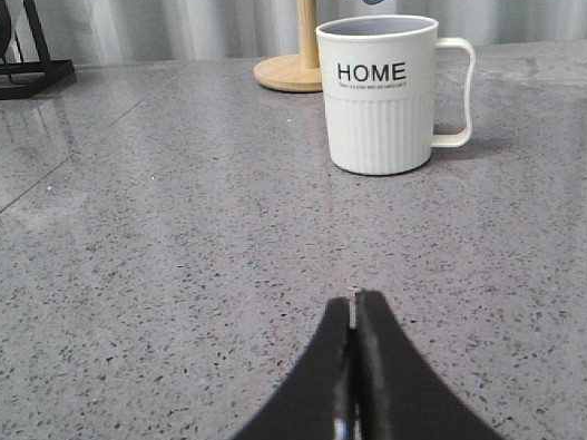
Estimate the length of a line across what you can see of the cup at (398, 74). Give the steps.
Real size ≈ 11.7 cm
Edge pixels: (392, 14), (409, 169)
Size in the image = √((409 - 392)² + (169 - 14)²) = 156 px
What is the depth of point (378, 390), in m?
0.078
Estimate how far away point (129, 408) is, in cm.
21.2
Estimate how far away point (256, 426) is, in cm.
7.0
